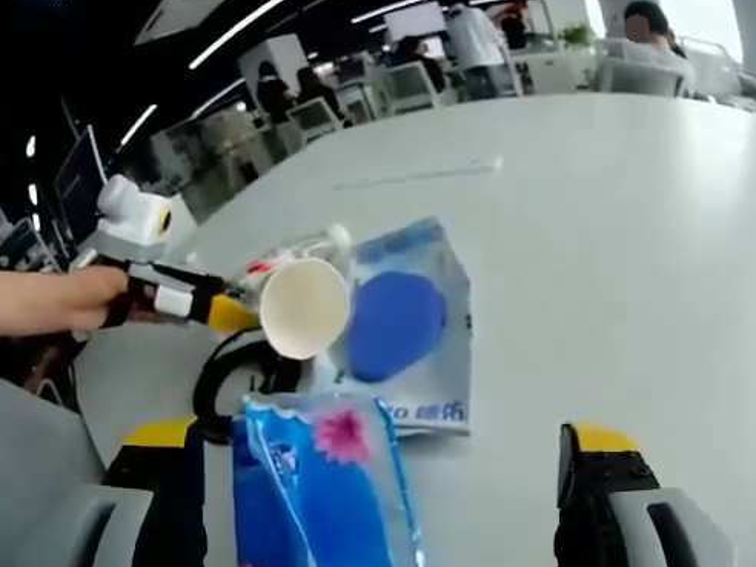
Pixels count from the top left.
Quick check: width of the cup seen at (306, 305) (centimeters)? 6.8 centimeters.
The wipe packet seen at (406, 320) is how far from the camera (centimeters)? 24.9 centimeters.
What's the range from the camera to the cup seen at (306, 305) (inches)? 9.3 inches.
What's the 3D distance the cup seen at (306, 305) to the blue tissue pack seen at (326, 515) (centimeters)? 14.8 centimeters.
